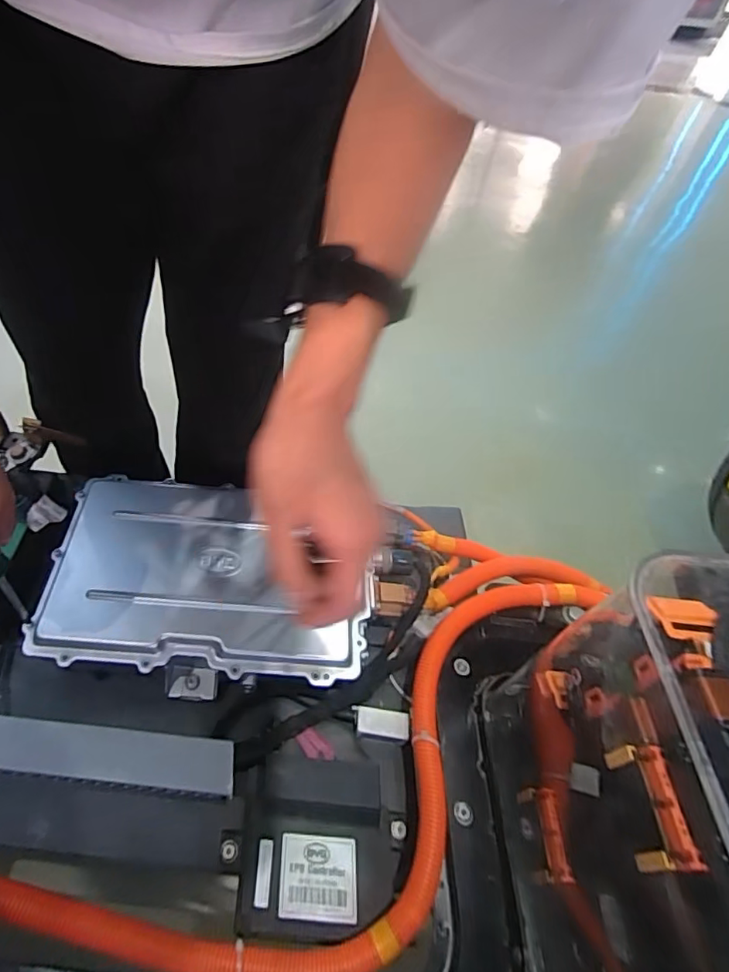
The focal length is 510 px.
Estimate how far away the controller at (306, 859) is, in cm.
43.4
